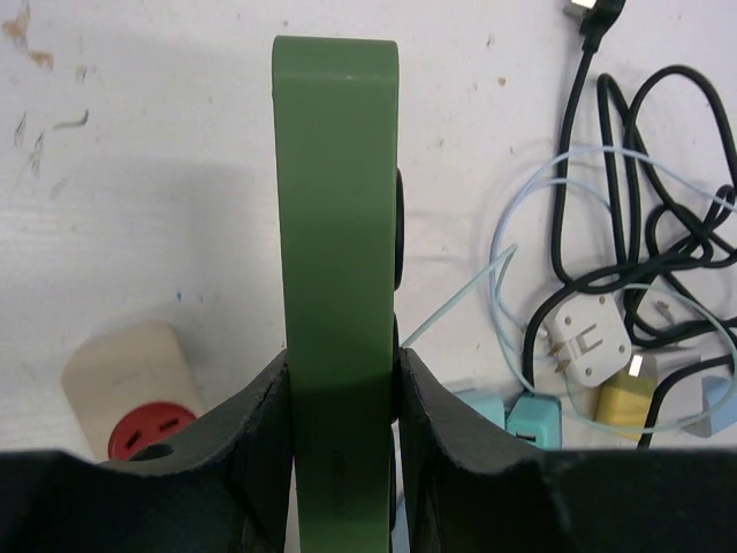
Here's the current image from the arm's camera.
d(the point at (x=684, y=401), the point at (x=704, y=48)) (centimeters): 31.8
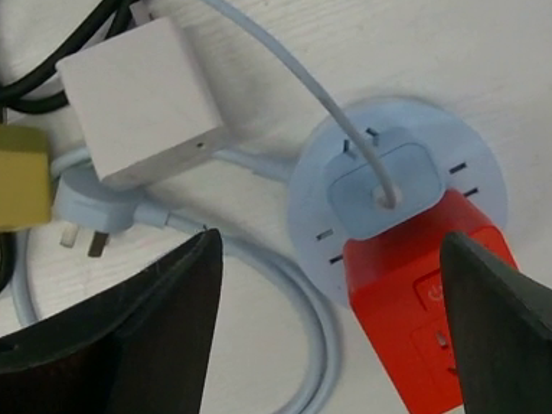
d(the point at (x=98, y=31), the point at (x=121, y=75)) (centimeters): 4.4
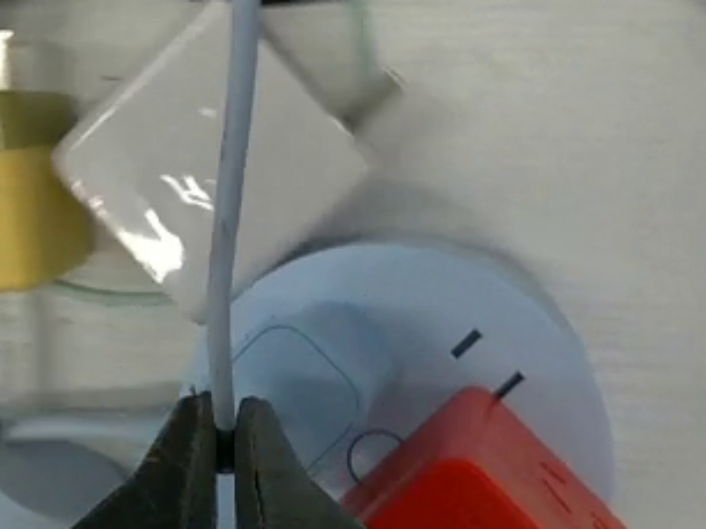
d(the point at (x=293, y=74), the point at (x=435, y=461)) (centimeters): 9.0
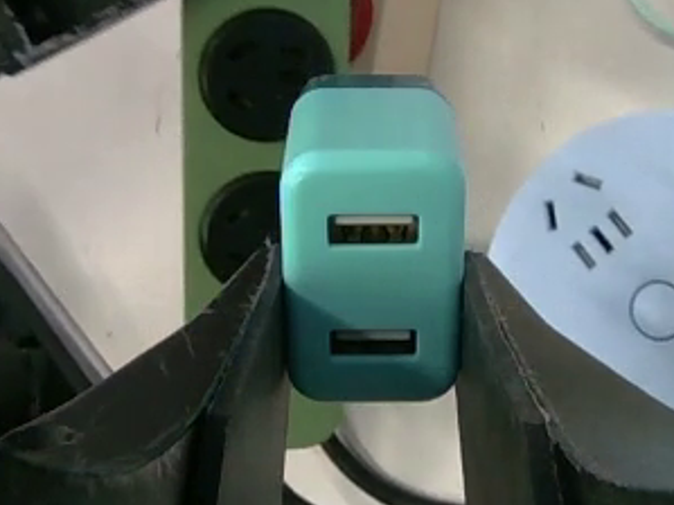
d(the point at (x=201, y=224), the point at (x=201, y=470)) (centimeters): 17.5
